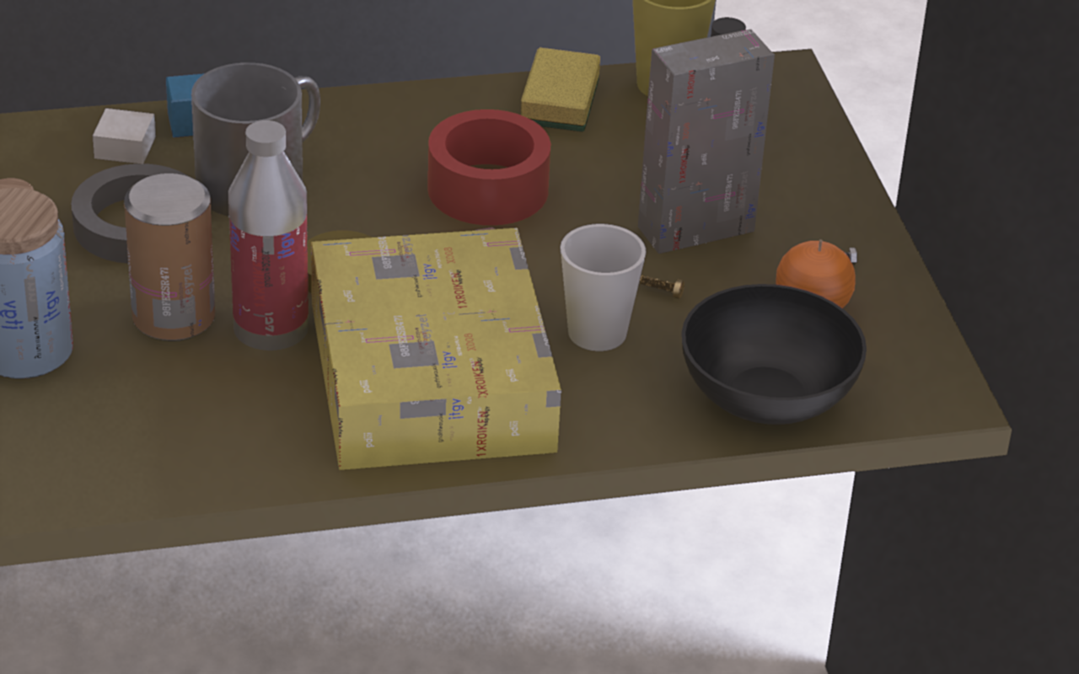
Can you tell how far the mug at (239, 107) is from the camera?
7.5 feet.
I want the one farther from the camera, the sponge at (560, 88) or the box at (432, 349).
The sponge.
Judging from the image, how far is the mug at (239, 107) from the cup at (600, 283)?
1.3 feet.
